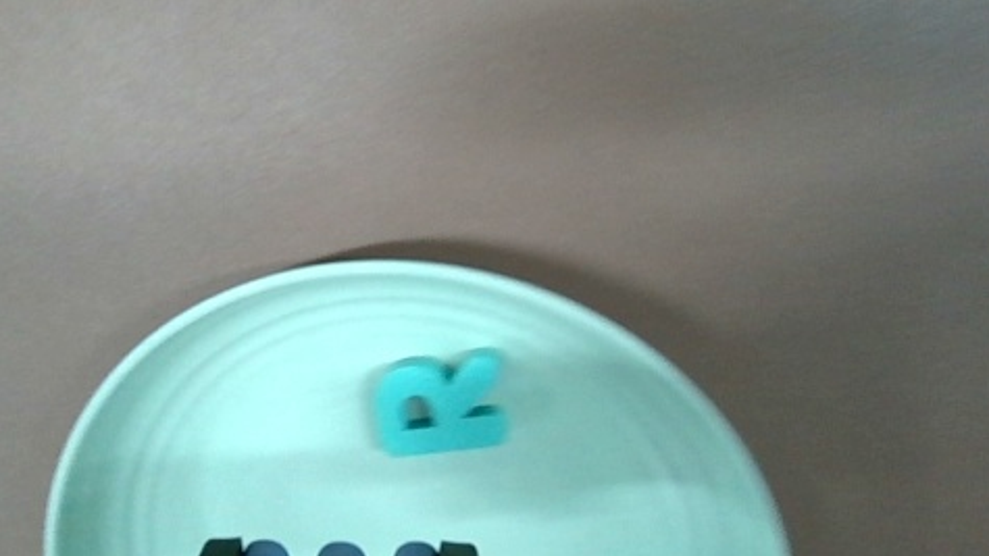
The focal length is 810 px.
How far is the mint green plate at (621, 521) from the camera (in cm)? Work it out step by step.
Real size ~ 18.0 cm
Opposite edges: (70, 440), (774, 512)
Apparent size = sqrt((774 - 70)**2 + (512 - 440)**2) = 708 px
Depth = focal length * real size / apparent size = 810 * 18.0 / 708 = 20.6 cm
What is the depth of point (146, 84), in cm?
21.4
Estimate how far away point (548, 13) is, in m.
0.194
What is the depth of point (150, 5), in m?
0.208
